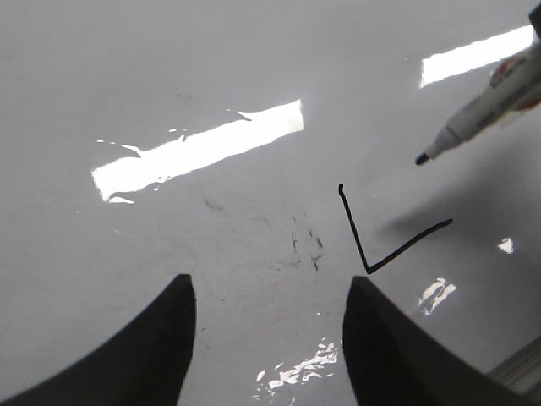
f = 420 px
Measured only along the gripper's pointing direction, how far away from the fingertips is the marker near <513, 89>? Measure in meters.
About 0.096 m.
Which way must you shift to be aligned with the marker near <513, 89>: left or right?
Right, as far as I can tell.
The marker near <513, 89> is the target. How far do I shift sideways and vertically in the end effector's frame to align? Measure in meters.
It's 0.112 m right and 0.046 m up in the gripper's frame.
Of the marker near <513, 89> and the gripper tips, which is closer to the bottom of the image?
The gripper tips are closer to the bottom edge than the marker near <513, 89>.
